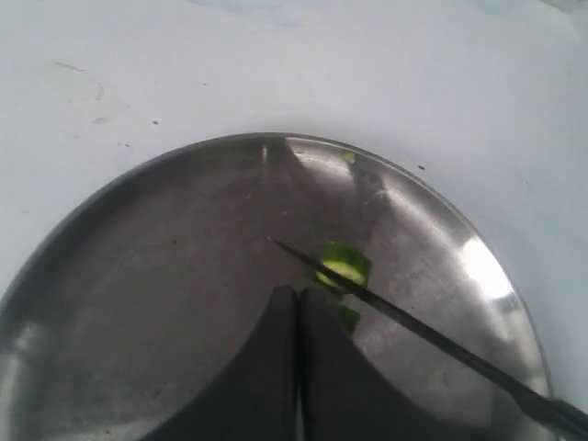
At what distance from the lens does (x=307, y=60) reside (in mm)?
319

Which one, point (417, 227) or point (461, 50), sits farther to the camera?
point (461, 50)

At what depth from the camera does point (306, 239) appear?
255mm

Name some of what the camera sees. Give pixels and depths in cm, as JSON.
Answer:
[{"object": "vegetable", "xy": [346, 266], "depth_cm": 23.9}]

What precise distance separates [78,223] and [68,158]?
5.1 centimetres

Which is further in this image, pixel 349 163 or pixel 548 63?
pixel 548 63

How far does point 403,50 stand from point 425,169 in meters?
0.103

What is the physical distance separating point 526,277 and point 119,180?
0.795 feet

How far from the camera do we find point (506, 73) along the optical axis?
0.354m

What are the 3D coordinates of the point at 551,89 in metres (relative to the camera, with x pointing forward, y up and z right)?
(0.357, 0.086, 0.202)

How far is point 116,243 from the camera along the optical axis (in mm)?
226

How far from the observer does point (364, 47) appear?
0.336 metres

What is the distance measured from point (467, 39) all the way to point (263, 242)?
244 mm

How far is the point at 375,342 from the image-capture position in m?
0.239

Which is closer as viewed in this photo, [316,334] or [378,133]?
[316,334]

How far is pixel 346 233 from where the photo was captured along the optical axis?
261 millimetres

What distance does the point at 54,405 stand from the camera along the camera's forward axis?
0.641ft

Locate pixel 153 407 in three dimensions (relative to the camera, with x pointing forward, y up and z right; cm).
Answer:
(20.5, -9.3, -6.2)
